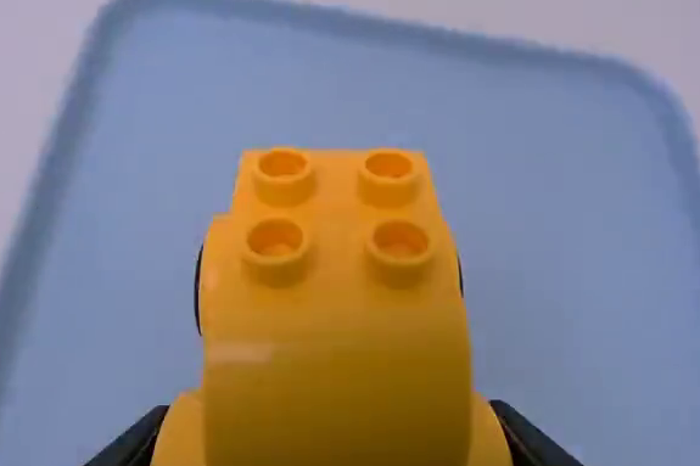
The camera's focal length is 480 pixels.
the yellow toy taxi at (336, 409) vert. offset from the tool axis, wrist cam (inches; count down as positive) = -1.1
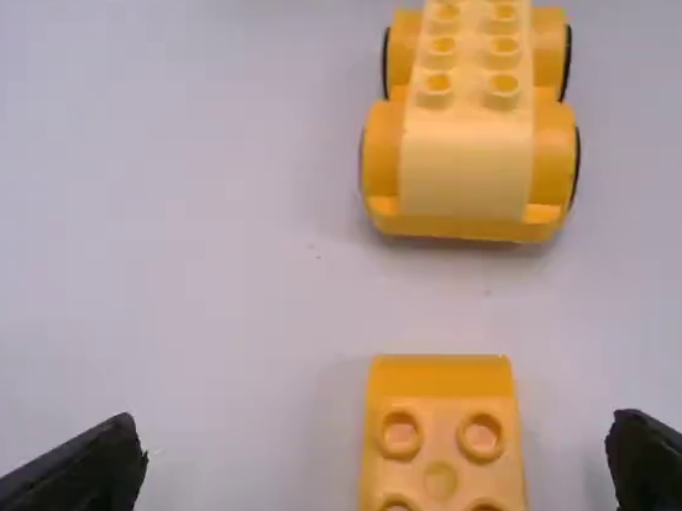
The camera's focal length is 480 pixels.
the yellow toy car vert. offset from the tool axis, wrist cam (inches; use signs: + is down) = -1.6
